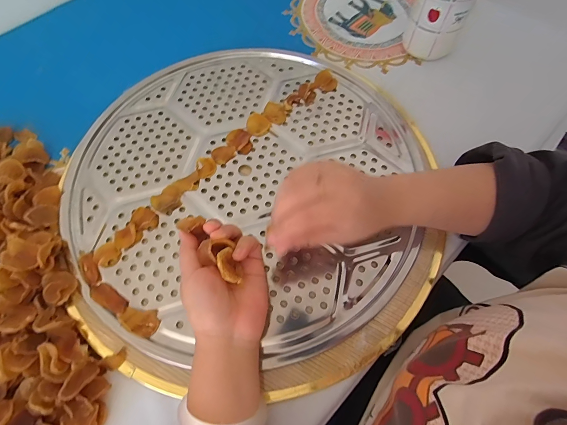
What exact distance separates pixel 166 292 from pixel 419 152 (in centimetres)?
36.6

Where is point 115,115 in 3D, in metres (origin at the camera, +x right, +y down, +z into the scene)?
(-0.245, -0.141, 0.441)

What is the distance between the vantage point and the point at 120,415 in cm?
29.6

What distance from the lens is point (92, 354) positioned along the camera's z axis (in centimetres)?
31.1

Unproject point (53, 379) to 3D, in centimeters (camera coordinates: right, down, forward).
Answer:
(-21.9, 16.0, 28.8)

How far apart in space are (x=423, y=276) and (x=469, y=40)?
602 mm

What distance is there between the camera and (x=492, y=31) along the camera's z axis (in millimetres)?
631

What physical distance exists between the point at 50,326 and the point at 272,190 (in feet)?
0.899

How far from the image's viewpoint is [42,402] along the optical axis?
0.918 ft

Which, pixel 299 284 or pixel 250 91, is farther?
pixel 250 91

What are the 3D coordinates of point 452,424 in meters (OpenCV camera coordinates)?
(0.113, 0.141, 0.201)

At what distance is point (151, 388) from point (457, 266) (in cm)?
50.3

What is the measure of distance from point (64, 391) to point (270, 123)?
0.380 metres

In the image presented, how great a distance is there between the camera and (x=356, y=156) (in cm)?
40.8

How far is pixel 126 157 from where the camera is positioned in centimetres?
40.9

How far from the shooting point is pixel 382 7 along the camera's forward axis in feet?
1.825

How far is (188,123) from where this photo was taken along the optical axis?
0.432 m

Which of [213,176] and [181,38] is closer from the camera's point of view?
[213,176]

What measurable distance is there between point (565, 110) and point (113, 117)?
128.3 centimetres

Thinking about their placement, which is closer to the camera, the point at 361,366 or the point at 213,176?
the point at 361,366

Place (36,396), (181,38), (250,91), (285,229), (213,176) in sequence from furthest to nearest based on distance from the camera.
(181,38)
(250,91)
(213,176)
(36,396)
(285,229)

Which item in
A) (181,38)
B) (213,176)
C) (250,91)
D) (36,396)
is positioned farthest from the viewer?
(181,38)

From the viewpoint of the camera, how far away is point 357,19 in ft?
1.792
